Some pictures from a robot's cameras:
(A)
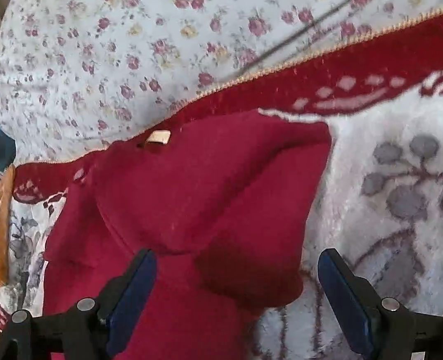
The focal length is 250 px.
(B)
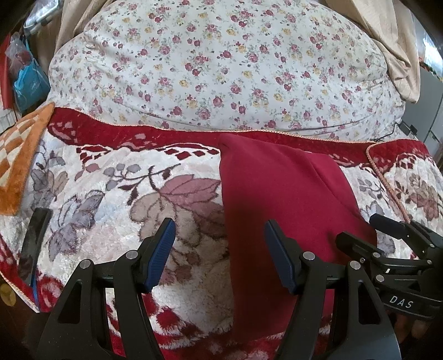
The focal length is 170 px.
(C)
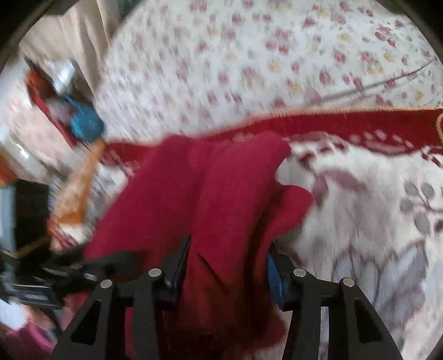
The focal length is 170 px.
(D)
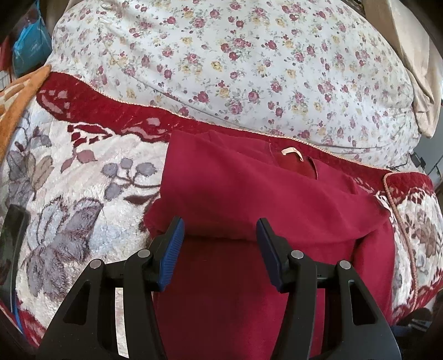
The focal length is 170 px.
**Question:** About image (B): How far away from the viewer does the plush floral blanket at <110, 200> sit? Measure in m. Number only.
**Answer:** 0.227

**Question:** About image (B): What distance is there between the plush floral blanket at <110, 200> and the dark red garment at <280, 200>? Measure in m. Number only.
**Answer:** 0.239

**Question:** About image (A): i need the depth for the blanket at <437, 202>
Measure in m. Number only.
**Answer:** 0.120

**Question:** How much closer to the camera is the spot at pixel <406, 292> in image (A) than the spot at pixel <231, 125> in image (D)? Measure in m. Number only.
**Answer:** 0.261

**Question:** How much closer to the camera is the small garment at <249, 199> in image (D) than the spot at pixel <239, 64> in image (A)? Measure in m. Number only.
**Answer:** 0.159

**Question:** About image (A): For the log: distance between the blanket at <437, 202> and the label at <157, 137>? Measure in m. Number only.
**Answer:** 0.324

